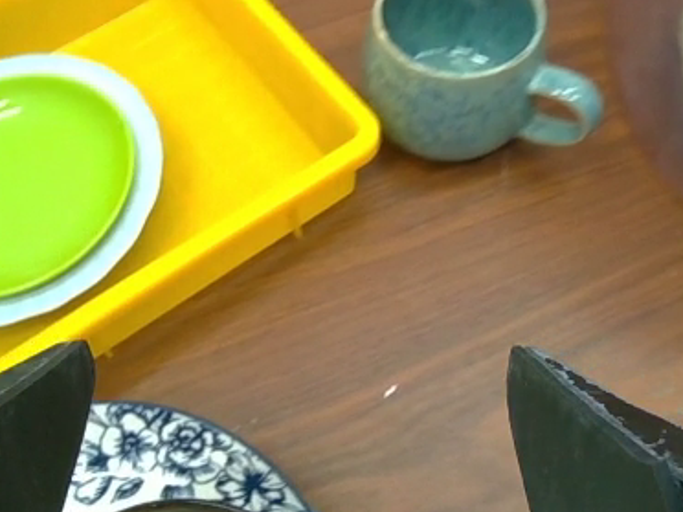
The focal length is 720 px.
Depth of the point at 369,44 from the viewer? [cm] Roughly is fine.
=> 39
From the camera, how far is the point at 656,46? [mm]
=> 381
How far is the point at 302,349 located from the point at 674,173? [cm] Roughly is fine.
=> 24
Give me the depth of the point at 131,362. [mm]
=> 395
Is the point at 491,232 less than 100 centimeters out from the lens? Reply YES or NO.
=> YES
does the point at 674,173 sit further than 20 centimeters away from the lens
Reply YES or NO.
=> YES
